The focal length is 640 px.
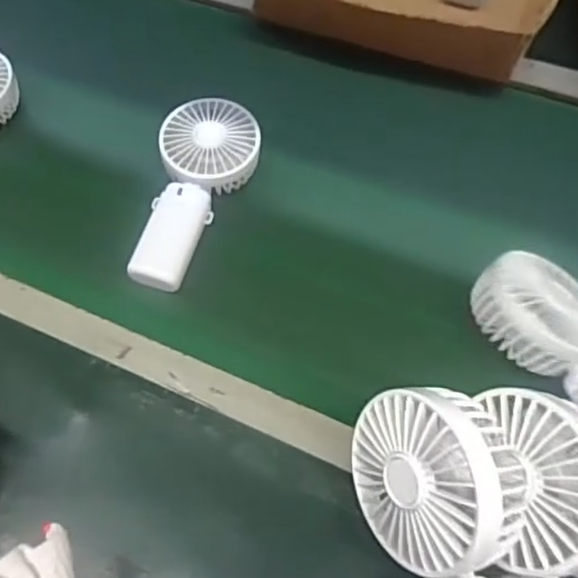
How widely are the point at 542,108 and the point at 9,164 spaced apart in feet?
1.69

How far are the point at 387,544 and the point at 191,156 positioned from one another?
331 millimetres

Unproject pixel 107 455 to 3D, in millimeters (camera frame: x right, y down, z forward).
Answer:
(-127, 113, 436)

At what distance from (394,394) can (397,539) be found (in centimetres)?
7.2

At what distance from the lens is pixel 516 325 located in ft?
1.54

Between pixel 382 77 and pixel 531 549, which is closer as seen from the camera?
pixel 531 549

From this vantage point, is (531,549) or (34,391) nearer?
(531,549)

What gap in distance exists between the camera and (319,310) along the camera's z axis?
0.56 meters

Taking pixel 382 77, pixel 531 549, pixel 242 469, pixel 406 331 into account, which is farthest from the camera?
pixel 382 77

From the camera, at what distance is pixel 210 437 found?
0.45 meters

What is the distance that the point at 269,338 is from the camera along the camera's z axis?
1.846ft

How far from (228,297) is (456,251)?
23.5cm

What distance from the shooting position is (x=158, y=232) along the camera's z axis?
0.51m

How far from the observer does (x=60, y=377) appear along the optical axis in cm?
45.6

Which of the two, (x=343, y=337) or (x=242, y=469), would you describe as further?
(x=343, y=337)

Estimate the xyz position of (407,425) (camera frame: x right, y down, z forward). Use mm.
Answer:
(56, 68, 348)

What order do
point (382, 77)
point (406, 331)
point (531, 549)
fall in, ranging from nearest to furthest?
point (531, 549) < point (406, 331) < point (382, 77)

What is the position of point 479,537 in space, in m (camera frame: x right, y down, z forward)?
(0.081, 0.109, 0.315)

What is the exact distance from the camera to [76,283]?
1.791ft

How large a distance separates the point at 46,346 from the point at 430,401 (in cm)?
28.0

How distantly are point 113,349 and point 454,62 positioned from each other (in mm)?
427

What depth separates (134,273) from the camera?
50.0cm

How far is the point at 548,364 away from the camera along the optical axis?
18.62 inches
